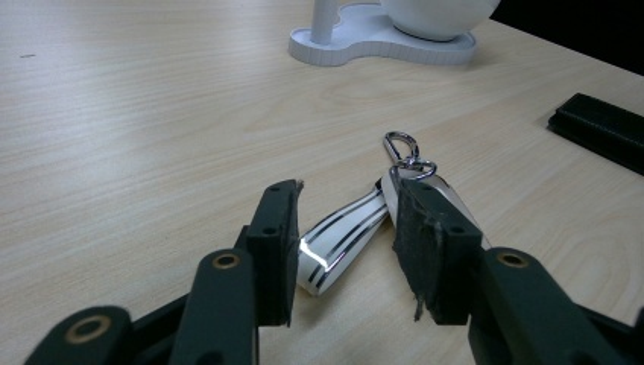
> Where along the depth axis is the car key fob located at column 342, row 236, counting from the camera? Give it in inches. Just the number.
5.3
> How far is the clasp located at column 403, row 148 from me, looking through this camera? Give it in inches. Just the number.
8.7
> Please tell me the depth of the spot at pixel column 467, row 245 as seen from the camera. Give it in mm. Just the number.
71
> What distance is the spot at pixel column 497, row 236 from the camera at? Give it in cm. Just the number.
17.5
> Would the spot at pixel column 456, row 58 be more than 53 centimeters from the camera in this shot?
no
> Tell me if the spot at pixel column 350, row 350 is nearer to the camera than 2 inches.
no
